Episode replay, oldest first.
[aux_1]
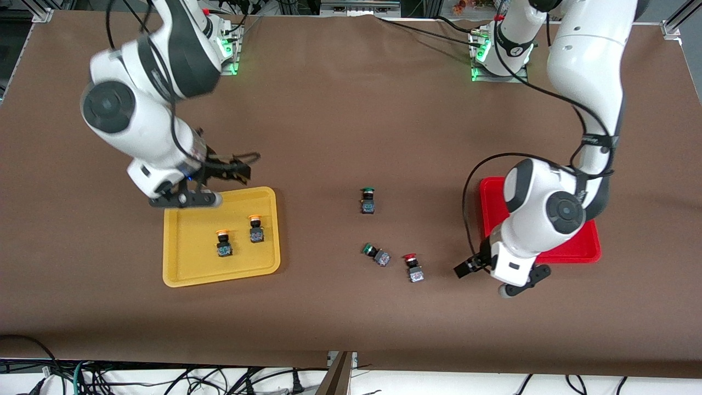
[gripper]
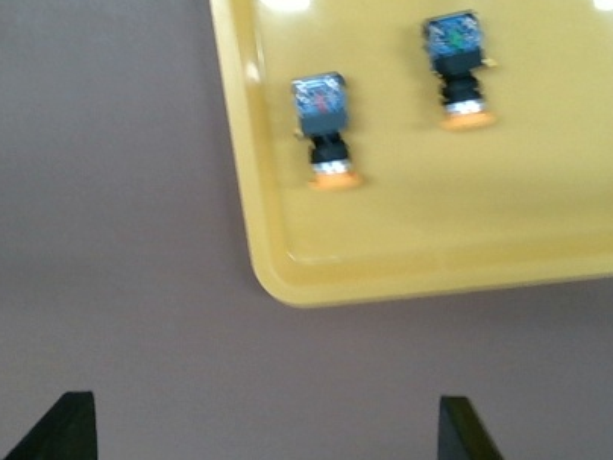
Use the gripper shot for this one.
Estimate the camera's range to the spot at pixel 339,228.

45.7 centimeters

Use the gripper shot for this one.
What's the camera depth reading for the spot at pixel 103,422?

51.8 centimeters

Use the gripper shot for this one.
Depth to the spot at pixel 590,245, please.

43.8 centimeters

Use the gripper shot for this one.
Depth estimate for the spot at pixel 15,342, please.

50.4 centimeters

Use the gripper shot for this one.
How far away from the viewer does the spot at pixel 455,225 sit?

45.0 centimeters

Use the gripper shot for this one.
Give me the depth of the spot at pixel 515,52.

41.3 centimeters

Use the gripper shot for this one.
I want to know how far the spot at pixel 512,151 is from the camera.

43.2 centimeters

